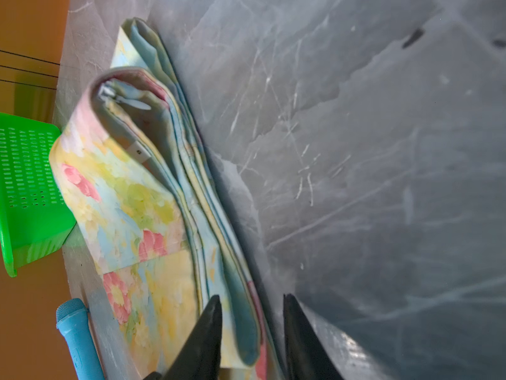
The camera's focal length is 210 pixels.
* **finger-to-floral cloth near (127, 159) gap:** 10.5 centimetres
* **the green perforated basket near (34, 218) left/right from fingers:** Left by 36.4 centimetres
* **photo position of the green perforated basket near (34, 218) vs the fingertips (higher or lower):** Higher
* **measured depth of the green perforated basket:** 35.3 centimetres
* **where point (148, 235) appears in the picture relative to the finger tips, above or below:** Above
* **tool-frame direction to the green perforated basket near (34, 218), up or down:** Down
